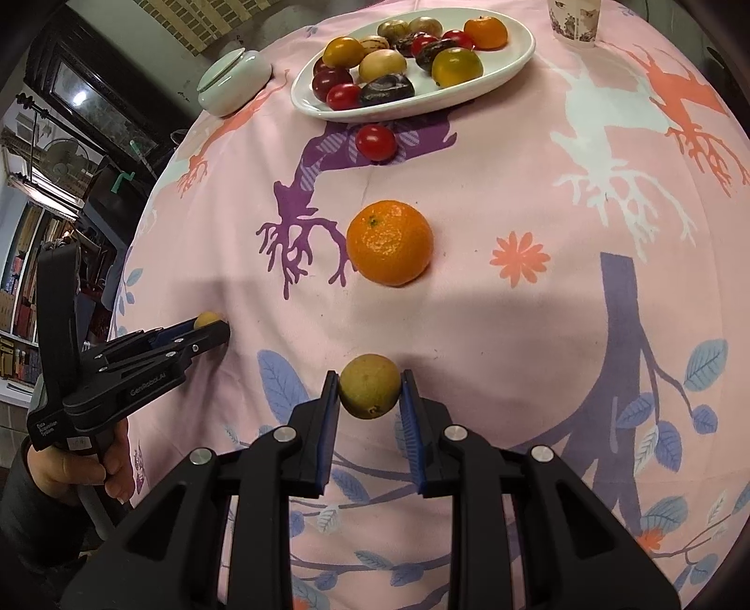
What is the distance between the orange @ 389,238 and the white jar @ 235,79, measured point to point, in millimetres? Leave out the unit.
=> 427
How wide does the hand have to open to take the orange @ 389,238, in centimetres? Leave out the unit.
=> 4.6
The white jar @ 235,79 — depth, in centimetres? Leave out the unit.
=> 30.9
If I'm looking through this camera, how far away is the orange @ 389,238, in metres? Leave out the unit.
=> 0.138
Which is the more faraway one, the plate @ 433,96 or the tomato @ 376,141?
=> tomato
